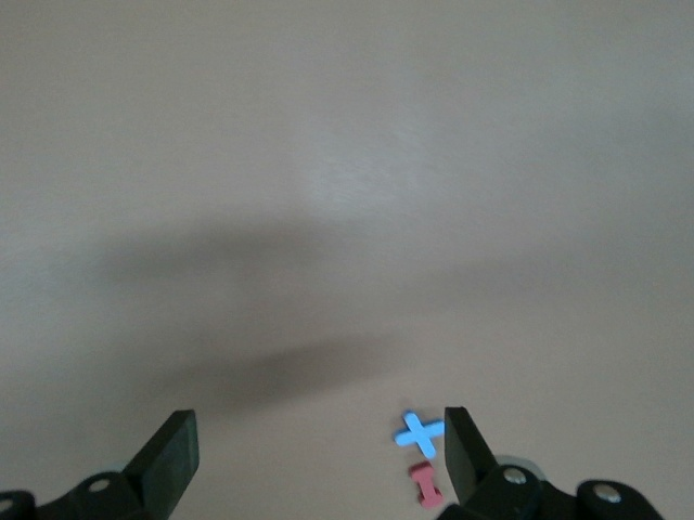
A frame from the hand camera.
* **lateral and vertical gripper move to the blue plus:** Right: 6.1 cm, down: 7.7 cm.
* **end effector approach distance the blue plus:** 12.4 cm.
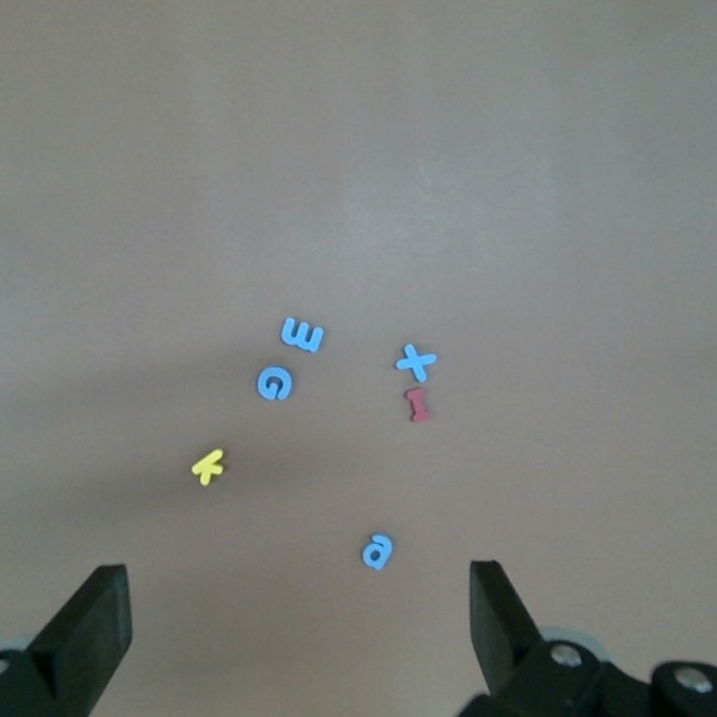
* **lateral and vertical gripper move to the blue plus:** Right: 8.5 cm, up: 1.4 cm.
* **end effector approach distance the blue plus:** 38.7 cm.
